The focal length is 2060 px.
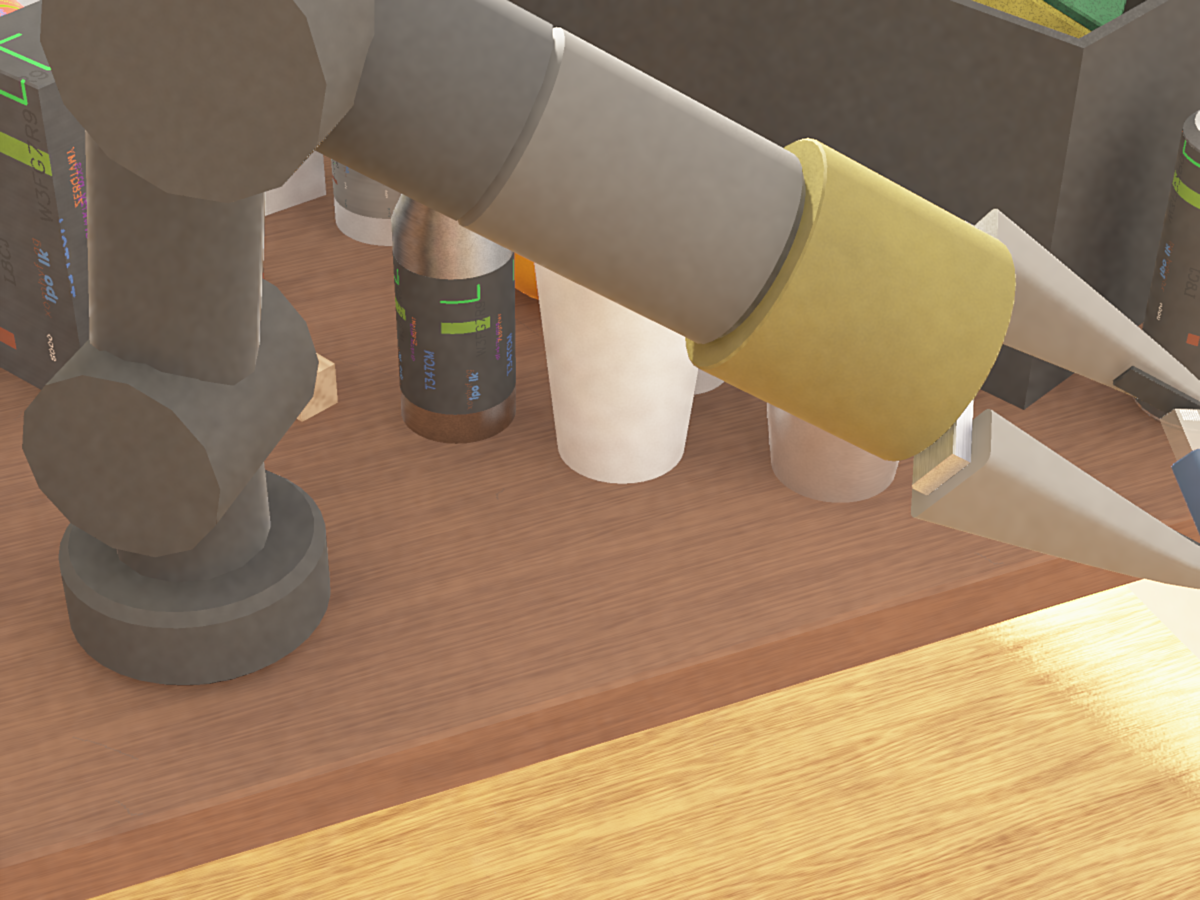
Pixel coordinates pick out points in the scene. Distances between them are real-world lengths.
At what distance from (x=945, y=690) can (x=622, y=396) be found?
95.2 cm

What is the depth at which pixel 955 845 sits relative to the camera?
5.116 feet

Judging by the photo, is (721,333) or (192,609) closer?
(721,333)

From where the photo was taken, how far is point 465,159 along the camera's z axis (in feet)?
1.678

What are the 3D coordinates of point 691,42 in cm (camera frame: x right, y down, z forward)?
(4.1, -18.5, 93.4)

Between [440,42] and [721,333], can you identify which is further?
[721,333]

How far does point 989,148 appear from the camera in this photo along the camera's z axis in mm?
842

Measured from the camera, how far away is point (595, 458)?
838mm

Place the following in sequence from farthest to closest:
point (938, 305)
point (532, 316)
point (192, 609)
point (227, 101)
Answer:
point (532, 316) → point (192, 609) → point (938, 305) → point (227, 101)

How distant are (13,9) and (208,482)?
1.229ft

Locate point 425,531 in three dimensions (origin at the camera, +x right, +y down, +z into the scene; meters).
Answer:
(-0.069, 0.032, 0.818)

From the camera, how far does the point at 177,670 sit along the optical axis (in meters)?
0.735

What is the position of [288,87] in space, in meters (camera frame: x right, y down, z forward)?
(-0.072, -0.084, 0.479)

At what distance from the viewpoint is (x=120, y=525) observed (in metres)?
0.710

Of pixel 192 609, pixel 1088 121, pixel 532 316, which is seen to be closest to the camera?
pixel 192 609

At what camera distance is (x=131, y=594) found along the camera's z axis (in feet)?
2.398

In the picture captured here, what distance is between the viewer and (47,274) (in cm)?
84.3

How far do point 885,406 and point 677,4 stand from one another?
1.395 feet

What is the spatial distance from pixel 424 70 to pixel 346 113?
0.022 metres

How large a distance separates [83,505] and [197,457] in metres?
0.057

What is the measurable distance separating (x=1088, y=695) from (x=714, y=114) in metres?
1.245

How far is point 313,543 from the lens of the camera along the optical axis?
0.756 metres

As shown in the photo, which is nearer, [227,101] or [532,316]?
[227,101]
